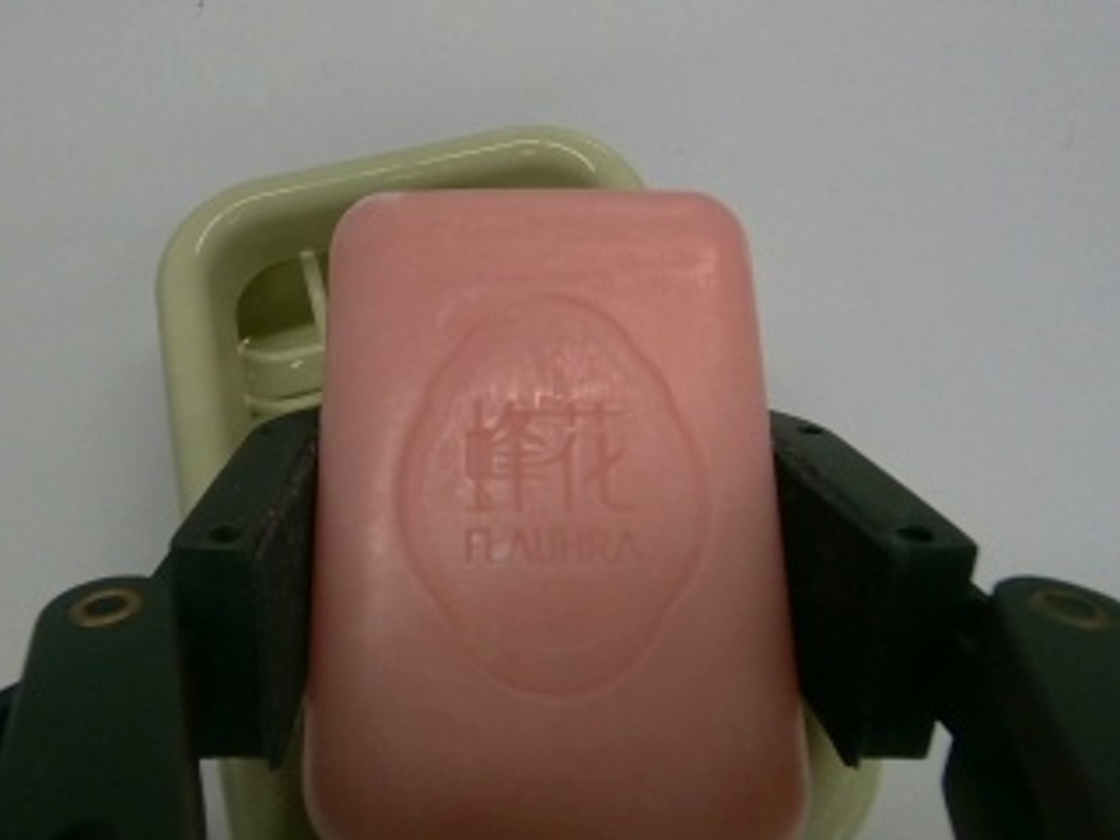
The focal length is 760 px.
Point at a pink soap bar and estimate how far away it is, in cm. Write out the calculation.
Pixel: (551, 680)
Edges: (320, 516), (775, 516)
Apparent size = 775 - 320 = 455 px
Real size: about 4.9 cm
Depth = focal length * real size / apparent size = 760 * 4.9 / 455 = 8.2 cm
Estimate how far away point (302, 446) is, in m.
0.088
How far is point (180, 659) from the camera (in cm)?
6.1
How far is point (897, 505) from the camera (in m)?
0.074
